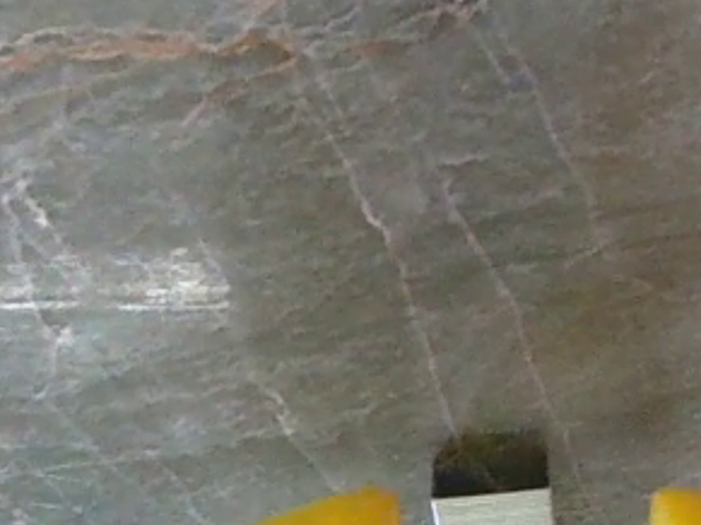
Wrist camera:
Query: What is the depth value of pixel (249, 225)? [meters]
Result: 0.092 m
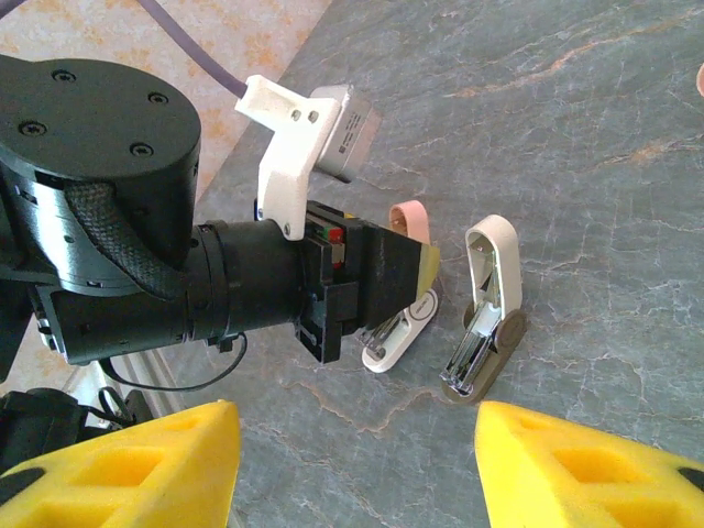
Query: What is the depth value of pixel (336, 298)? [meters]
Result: 0.201 m
